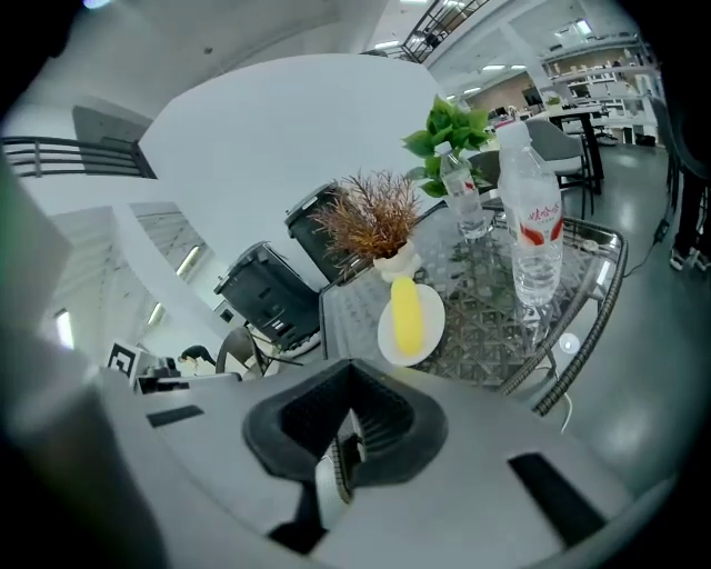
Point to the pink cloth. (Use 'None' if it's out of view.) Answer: None
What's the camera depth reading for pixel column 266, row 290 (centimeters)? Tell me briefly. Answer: About 131 cm.
